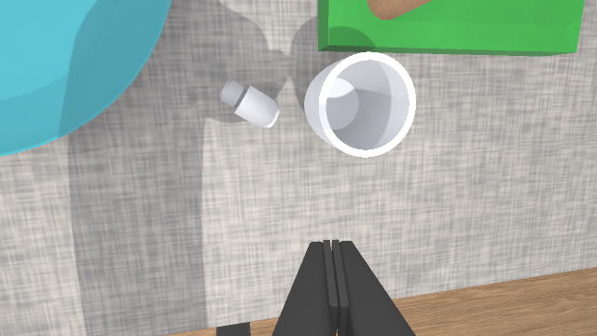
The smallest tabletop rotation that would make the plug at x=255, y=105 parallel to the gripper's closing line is 33°.
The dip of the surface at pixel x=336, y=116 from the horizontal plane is 0°.
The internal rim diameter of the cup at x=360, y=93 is 49 mm.
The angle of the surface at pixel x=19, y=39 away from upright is 90°.
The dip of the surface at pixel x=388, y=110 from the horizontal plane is 87°.
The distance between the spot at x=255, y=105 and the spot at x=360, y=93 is 78 mm.
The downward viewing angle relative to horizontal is 74°.
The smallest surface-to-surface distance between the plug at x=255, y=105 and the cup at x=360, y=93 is 17 mm.
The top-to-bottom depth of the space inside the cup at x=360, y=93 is 62 mm.
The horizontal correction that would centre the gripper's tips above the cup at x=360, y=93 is 66 mm.
